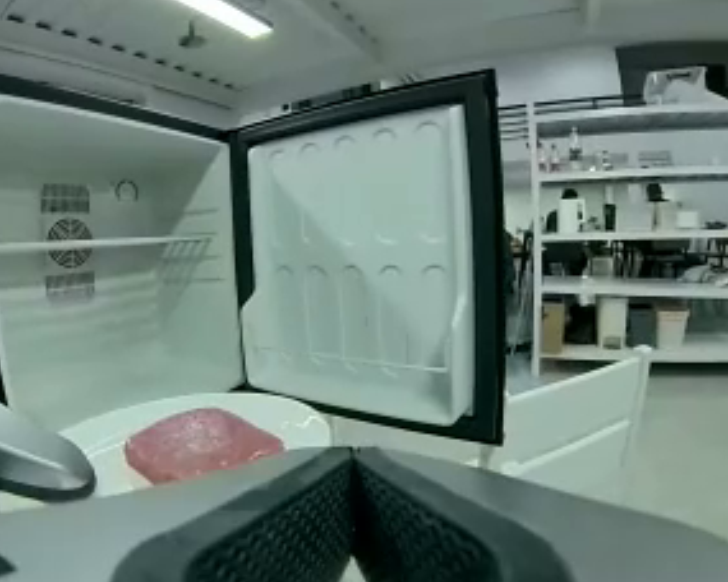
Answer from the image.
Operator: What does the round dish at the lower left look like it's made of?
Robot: It looks like glossy white ceramic, though it could be plastic.
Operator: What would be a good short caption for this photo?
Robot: Raw meat beside an open fridge
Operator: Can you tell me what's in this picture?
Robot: A gripper is in front of an open, empty-looking fridge, next to a white plate holding a piece of raw-looking meat, with white storage shelves in the background.
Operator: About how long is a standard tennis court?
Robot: A standard tennis court is about 23.8 metres (78 feet) long.
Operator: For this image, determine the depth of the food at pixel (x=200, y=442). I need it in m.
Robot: 0.18
